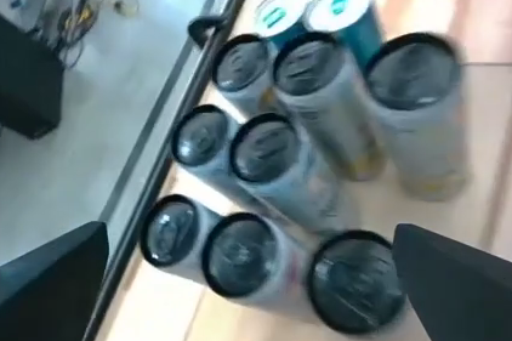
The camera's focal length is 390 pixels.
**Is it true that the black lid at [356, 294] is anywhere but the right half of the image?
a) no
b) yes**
a

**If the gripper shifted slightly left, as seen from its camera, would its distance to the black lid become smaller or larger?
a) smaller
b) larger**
b

